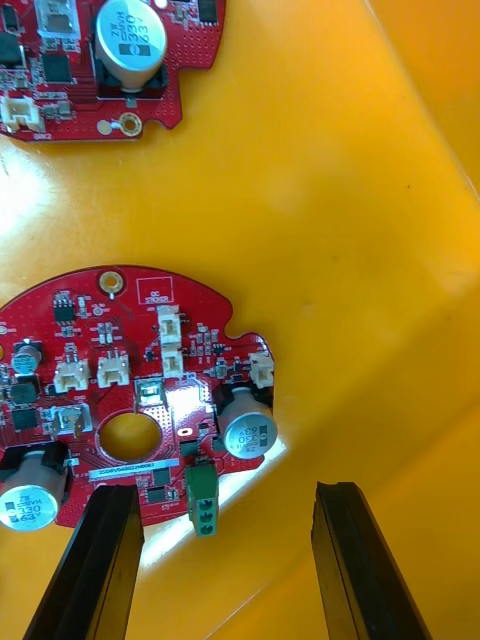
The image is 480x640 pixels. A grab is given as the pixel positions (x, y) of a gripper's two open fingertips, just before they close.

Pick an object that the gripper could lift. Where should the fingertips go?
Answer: [[138, 425], [341, 396]]

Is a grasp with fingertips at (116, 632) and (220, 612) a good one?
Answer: No

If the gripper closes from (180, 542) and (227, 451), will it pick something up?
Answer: No

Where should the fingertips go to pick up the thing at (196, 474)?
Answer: [[154, 503], [248, 490]]

